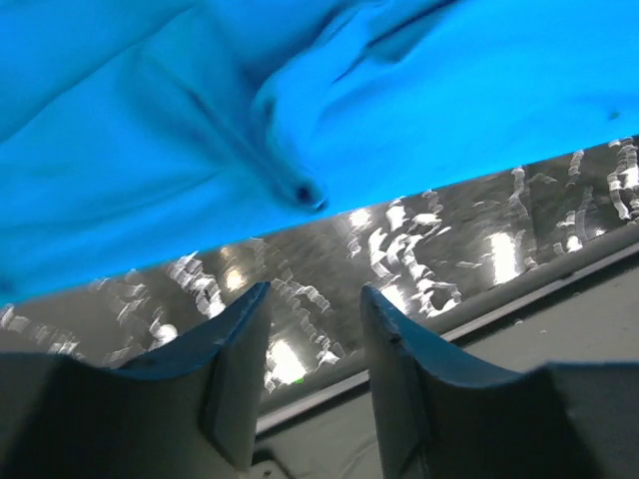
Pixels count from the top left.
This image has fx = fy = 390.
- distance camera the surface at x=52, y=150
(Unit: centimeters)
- Looks like 17.1 centimeters.
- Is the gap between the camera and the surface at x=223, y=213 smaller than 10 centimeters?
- no
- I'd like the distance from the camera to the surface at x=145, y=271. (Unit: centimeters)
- Maybe 21.8 centimeters.
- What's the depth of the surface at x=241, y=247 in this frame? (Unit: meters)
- Looks like 0.224 meters.
